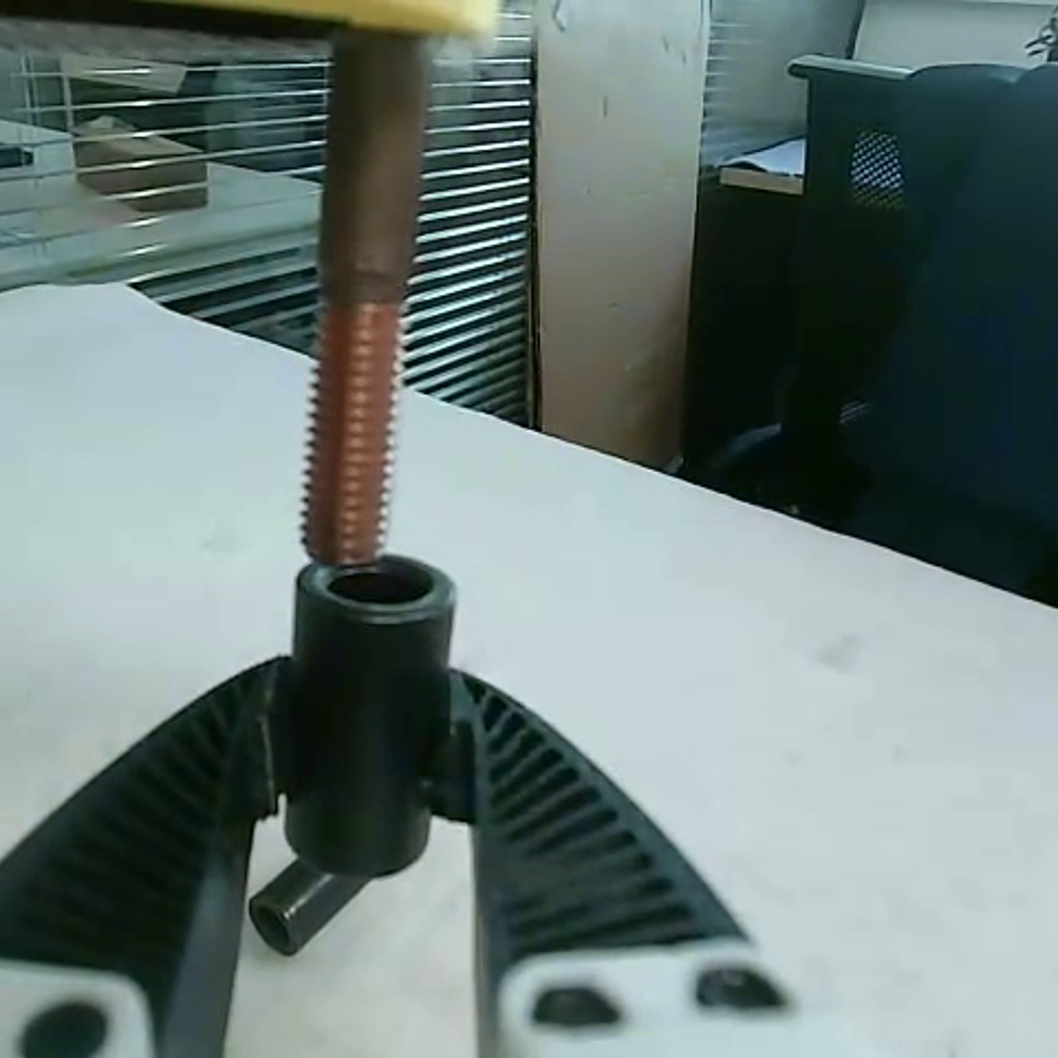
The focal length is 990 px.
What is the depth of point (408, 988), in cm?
26.2
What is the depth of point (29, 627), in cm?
40.2
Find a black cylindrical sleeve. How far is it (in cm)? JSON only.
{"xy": [369, 686], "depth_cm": 12.5}
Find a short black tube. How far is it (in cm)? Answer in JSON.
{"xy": [289, 904], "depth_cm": 27.0}
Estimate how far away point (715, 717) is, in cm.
35.9
